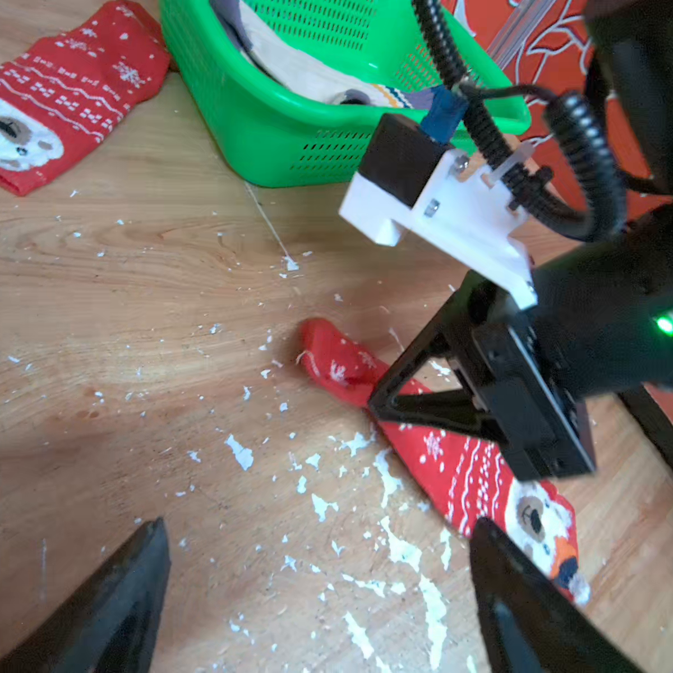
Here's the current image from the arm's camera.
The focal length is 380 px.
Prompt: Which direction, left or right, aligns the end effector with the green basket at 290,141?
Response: The green basket at 290,141? left.

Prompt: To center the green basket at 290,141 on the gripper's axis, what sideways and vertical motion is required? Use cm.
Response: Go 1.5 centimeters to the left and 7.6 centimeters up.

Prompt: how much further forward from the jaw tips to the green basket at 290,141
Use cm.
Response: Around 22.9 centimeters to go.

